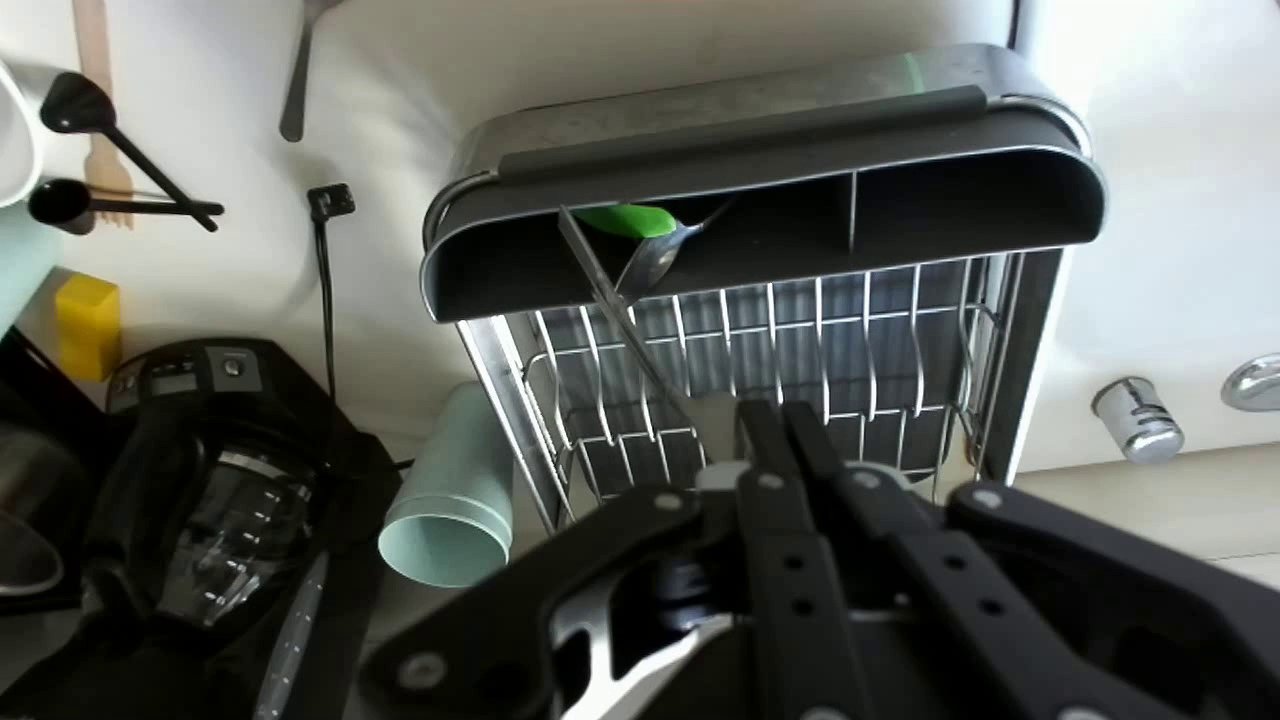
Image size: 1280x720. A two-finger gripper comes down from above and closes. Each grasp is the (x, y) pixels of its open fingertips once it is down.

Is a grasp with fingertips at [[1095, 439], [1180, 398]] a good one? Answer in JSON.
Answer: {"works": true}

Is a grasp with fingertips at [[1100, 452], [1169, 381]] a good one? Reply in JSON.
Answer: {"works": true}

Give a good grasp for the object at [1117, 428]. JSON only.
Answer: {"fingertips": [[1095, 437], [1179, 400]]}

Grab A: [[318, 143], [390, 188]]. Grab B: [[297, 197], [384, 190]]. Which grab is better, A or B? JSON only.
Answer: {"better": "B", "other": "misses"}

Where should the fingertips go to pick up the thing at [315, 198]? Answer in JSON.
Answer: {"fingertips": [[303, 167], [373, 211]]}

